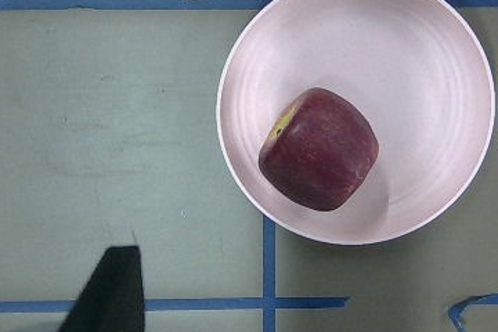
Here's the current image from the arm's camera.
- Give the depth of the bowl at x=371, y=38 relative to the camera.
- I'd say 18.4 inches.
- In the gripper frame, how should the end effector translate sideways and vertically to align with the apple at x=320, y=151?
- Move the gripper 0.1 inches to the right and 1.6 inches down.
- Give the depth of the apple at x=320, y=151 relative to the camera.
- I'd say 16.0 inches.
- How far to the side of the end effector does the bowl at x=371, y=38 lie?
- Approximately 1.6 inches to the right.
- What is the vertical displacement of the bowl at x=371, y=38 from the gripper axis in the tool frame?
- Moving 0.8 inches up aligns it.
